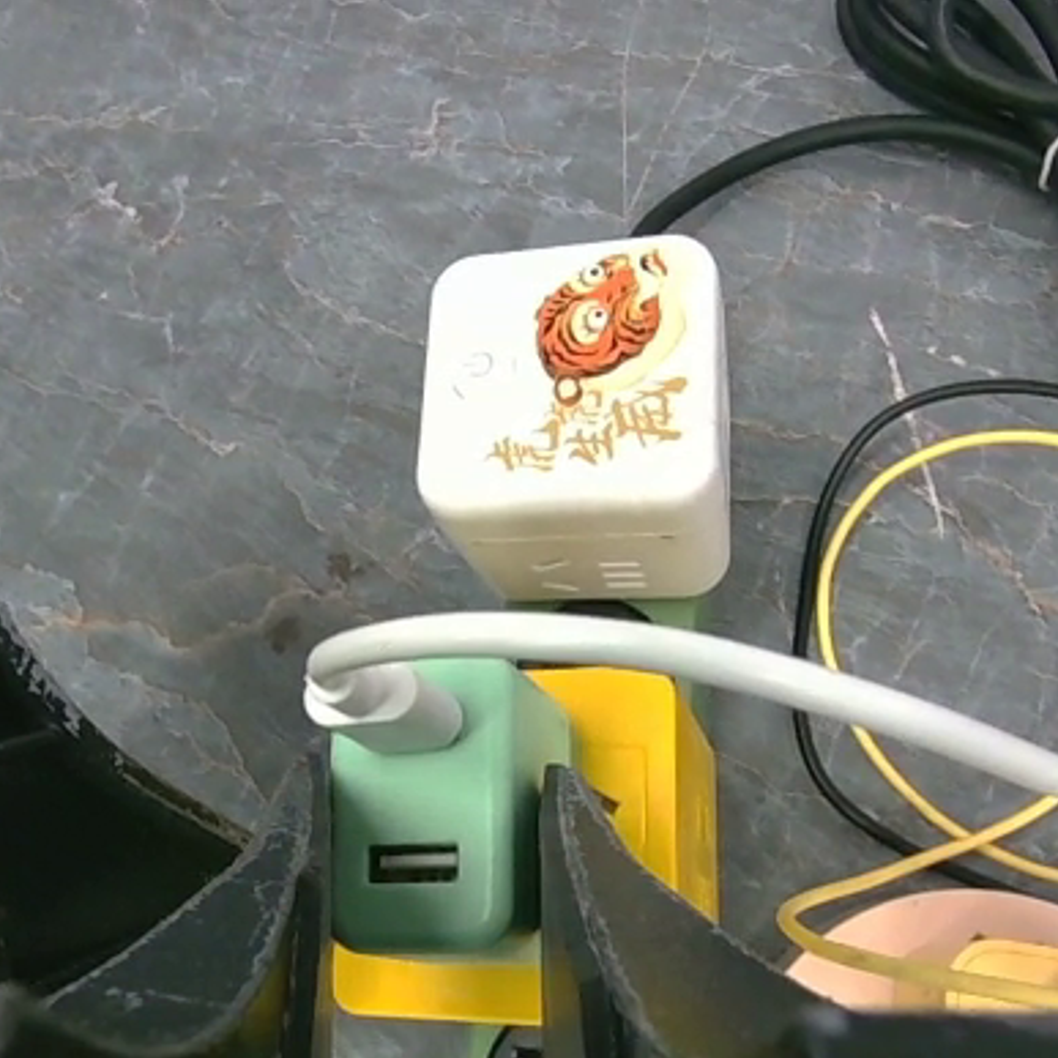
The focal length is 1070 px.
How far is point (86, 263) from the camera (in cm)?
33.5
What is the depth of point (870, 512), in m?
0.274
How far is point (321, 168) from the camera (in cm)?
32.9
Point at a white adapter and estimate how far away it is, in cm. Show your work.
Location: (572, 422)
Opposite edges: (568, 247), (577, 597)
Apparent size = sqrt((577 - 568)^2 + (597 - 247)^2) = 350 px
Actual size ≈ 7.0 cm
Distance from the camera = focal length * actual size / apparent size = 1070 * 7.0 / 350 = 21.4 cm
